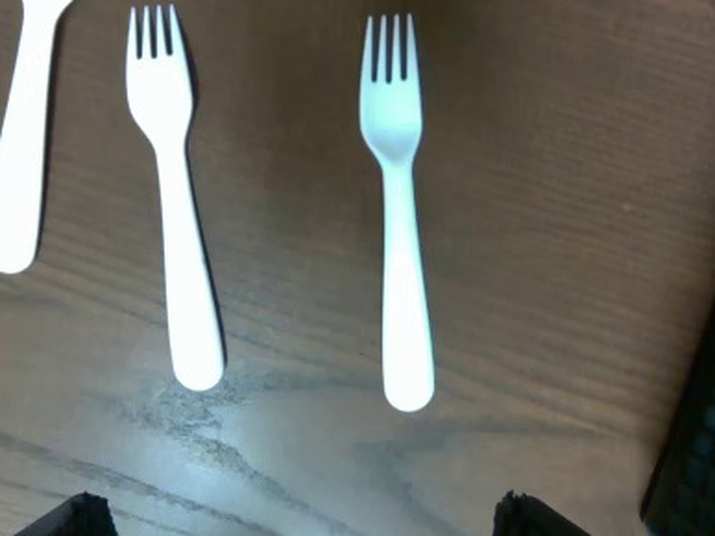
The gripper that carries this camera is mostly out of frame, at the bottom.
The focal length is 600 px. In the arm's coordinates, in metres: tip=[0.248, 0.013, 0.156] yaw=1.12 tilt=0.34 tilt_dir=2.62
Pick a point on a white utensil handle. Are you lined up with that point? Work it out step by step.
White utensil handle: at (407, 311)
Where the gripper would land: (286, 349)
Offset right in the image ~ 0.052 m
Offset up in the image ~ 0.017 m
Image right, in the arm's axes = (cos(yaw), sin(yaw)) = (cos(1.12), sin(1.12)) = (0.436, 0.900)
Image up, in the arm's axes = (-sin(yaw), cos(yaw)) = (-0.900, 0.436)
Move = offset right * image right + offset up * image up = 0.052 * (0.436, 0.900) + 0.017 * (-0.900, 0.436) = (0.007, 0.054) m
New position = tip + move = (0.248, 0.013) + (0.007, 0.054) = (0.255, 0.067) m
Length of the move = sqrt(0.007**2 + 0.054**2) = 0.054 m
Lined up (within 0.02 m)? 0.054 >= 0.02, so no
